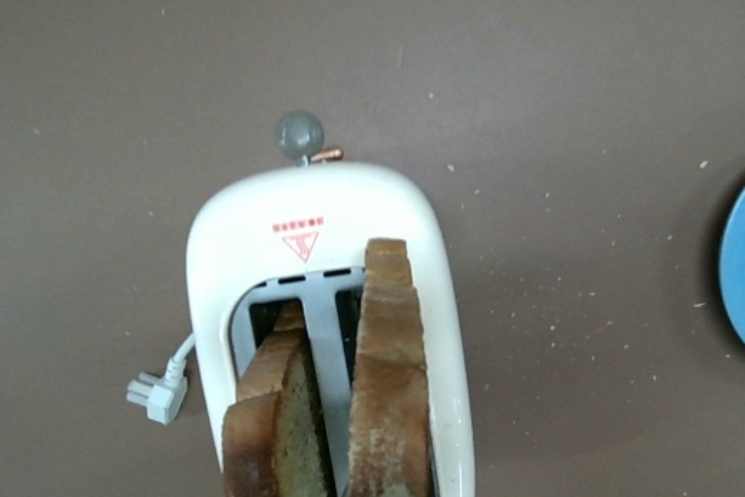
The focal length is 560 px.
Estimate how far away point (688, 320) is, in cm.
44.4
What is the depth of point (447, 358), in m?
0.272
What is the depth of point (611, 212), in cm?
42.9
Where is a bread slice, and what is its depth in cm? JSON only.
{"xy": [390, 413], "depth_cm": 11.7}
